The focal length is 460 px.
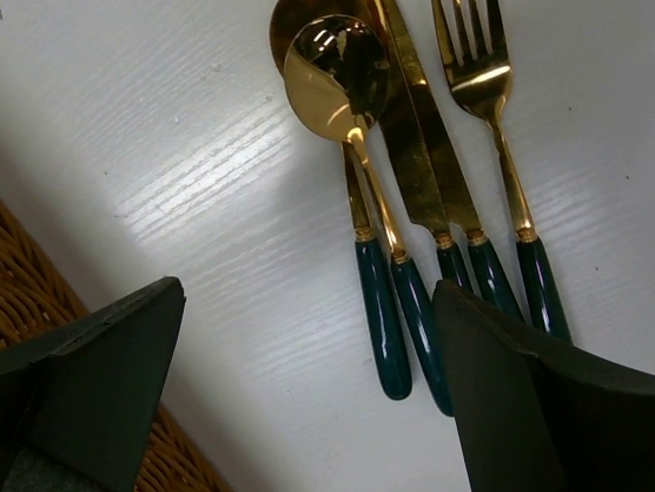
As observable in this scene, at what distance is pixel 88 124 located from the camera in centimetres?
20.0

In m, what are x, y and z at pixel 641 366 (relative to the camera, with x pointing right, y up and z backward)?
(0.142, -0.054, -0.210)

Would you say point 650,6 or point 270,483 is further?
point 270,483

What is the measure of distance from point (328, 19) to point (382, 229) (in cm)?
8.7

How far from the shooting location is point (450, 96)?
17.7 cm

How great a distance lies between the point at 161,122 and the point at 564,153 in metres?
0.166

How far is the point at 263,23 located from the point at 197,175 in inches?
2.73

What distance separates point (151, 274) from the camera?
22.5 cm

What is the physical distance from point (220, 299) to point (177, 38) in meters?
0.117

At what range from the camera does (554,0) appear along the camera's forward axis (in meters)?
0.161

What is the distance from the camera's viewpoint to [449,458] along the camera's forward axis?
242mm

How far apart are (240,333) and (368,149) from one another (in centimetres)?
11.0

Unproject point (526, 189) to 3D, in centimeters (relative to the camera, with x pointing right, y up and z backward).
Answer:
(8.0, 2.3, -18.7)

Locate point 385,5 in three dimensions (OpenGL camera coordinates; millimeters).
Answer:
(21, 88, -166)

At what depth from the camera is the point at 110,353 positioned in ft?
0.333

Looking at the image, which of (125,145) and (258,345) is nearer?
(125,145)

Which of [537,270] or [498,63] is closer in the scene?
[498,63]

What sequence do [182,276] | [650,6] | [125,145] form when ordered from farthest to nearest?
[182,276]
[125,145]
[650,6]

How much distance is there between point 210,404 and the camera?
0.820 ft

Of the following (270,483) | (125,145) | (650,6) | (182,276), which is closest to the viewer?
(650,6)

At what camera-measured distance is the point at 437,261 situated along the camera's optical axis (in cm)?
20.3

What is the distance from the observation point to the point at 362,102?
16.2 cm

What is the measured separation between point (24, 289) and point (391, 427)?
190 millimetres
